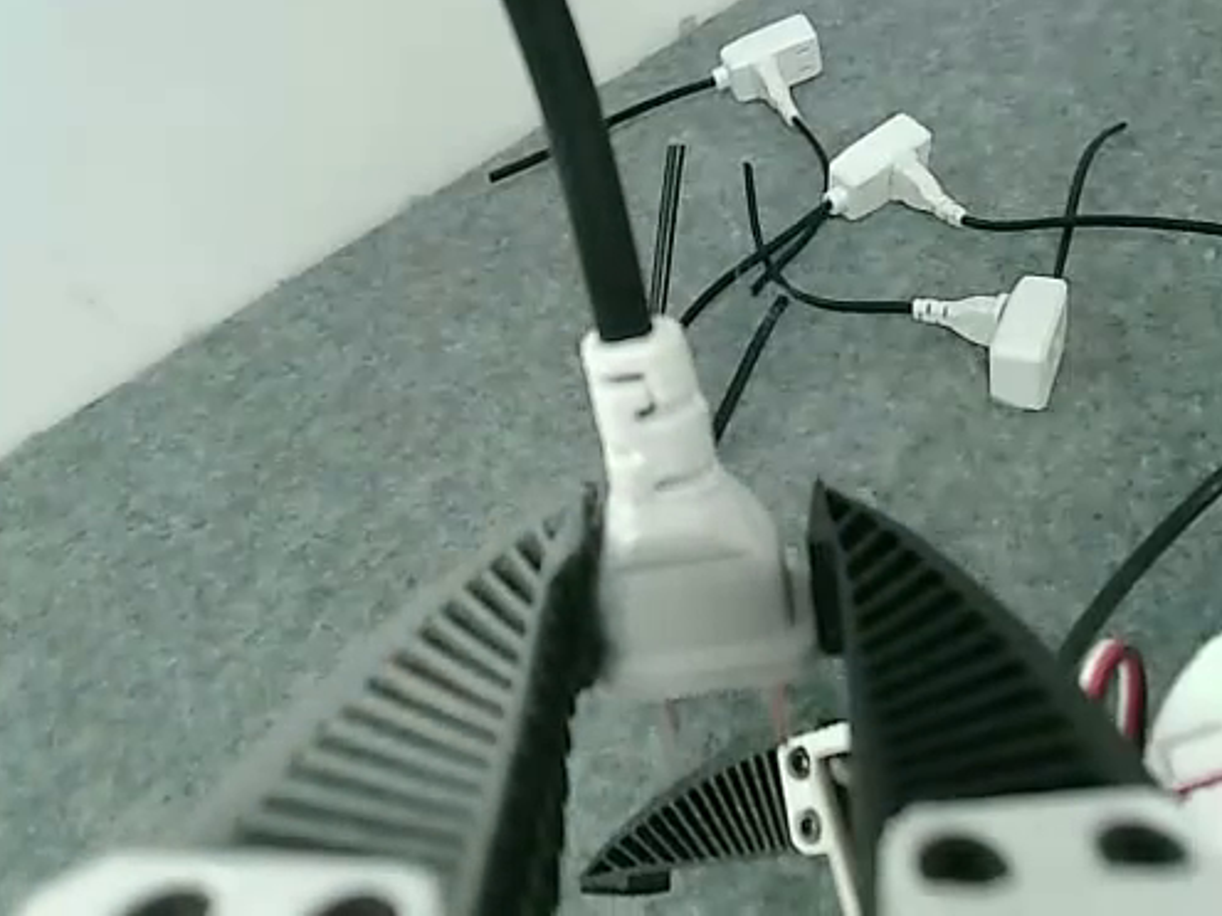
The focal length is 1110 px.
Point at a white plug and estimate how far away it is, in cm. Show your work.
Pixel: (771, 58)
Endpoints: (749, 101), (795, 16)
Size in pixels = sqrt((795 - 749)^2 + (101 - 16)^2) = 97 px
True size ≈ 5.1 cm
Distance = focal length * true size / size in pixels = 1110 * 5.1 / 97 = 58.4 cm
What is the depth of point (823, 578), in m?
0.117
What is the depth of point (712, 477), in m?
0.117
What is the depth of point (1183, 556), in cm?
37.8
